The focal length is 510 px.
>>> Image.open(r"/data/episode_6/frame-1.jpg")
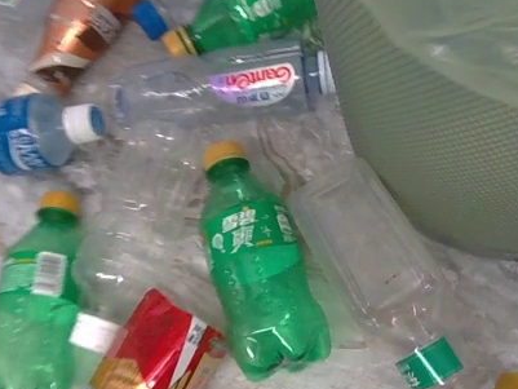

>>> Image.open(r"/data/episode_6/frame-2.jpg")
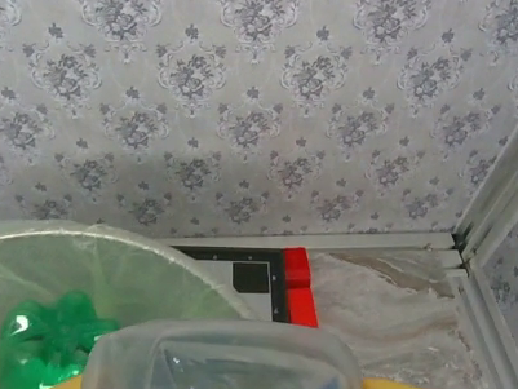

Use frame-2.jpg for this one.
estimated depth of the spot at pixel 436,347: 56.2 centimeters
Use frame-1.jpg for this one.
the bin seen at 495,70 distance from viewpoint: 14.0 centimeters
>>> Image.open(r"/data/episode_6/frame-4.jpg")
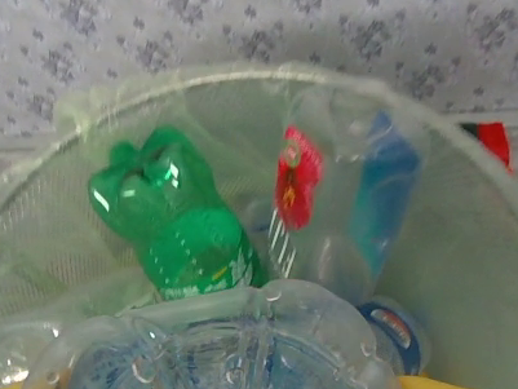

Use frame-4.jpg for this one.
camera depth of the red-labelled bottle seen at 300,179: 22.6 centimeters
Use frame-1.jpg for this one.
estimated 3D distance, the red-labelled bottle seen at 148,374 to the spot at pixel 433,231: 19.8 centimeters
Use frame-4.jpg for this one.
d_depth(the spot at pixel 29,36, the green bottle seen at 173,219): 28.5 centimeters
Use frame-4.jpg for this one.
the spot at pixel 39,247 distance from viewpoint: 26.2 centimeters
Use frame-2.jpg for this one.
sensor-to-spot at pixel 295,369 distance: 9.1 centimeters
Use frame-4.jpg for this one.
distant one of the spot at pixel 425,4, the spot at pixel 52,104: the spot at pixel 52,104
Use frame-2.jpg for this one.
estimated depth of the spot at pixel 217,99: 49.8 centimeters
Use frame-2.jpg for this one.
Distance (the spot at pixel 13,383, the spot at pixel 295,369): 19.6 centimeters
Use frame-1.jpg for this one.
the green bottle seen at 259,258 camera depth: 30.0 centimeters
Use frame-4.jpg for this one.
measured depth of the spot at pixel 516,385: 19.7 centimeters
